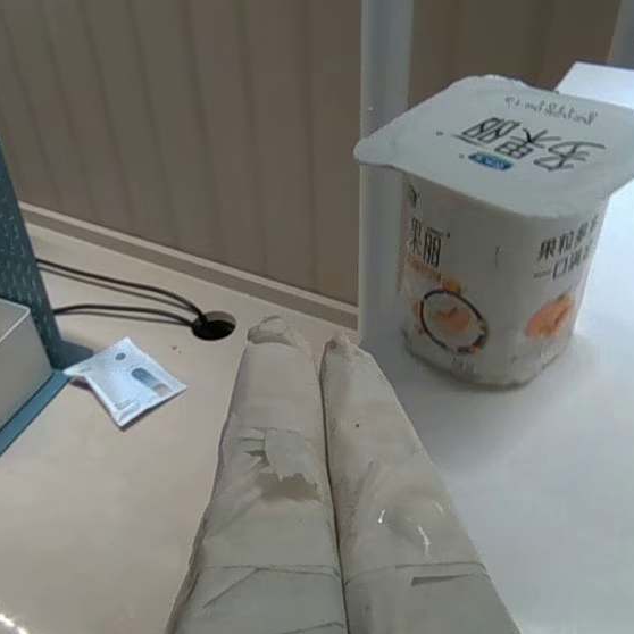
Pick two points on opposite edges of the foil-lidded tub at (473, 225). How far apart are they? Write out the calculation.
Real span ~ 8.0 cm
Endpoints: (405, 344), (551, 92)
Apparent span = sqrt((551 - 405)**2 + (344 - 92)**2) = 291 px
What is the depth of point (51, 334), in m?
0.885
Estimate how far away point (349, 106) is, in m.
0.766
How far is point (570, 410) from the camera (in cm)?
20.1
